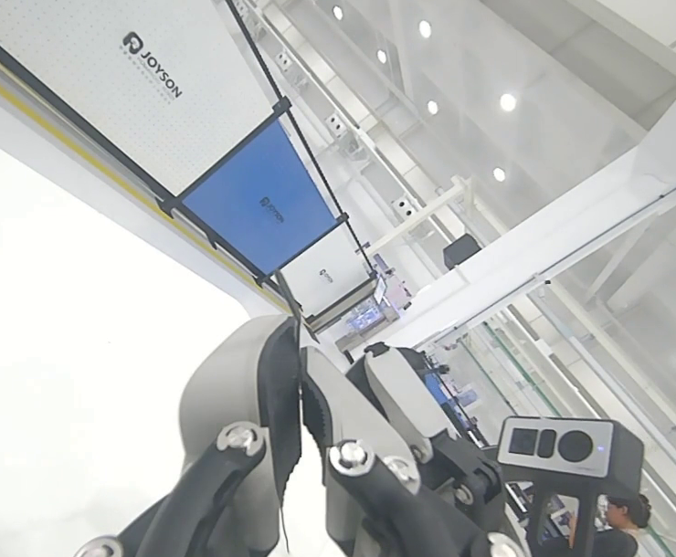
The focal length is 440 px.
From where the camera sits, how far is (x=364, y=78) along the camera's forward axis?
6.279 meters

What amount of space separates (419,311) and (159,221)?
2.734 m

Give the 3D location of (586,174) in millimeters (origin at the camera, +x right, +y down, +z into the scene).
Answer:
(2275, -921, 4270)

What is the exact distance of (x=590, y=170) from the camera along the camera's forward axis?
4.210 m

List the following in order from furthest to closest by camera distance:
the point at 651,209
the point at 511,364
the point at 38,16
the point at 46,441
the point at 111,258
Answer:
1. the point at 511,364
2. the point at 651,209
3. the point at 38,16
4. the point at 111,258
5. the point at 46,441

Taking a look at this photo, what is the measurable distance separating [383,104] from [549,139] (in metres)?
2.527

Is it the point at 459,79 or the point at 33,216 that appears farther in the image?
the point at 459,79

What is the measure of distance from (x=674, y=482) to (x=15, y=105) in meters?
6.729

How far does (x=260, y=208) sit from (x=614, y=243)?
11.872 feet

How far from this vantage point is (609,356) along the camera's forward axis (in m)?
5.096

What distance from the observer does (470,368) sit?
5562 mm

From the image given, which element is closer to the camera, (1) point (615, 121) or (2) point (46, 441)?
(2) point (46, 441)

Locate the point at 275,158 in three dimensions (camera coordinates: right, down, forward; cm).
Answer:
(-37.8, -69.7, 256.9)

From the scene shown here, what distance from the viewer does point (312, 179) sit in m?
2.904

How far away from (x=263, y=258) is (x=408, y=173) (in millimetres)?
3539

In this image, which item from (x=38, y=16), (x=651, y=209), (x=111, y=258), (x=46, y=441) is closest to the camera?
(x=46, y=441)

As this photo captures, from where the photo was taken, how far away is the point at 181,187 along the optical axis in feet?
7.682

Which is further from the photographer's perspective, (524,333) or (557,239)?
(524,333)

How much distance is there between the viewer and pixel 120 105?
6.137 feet

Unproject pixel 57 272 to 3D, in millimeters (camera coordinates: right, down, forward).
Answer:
(-239, -6, 334)

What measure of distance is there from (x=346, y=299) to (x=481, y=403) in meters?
2.392

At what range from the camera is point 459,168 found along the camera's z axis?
230.18 inches

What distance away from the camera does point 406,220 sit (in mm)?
5723
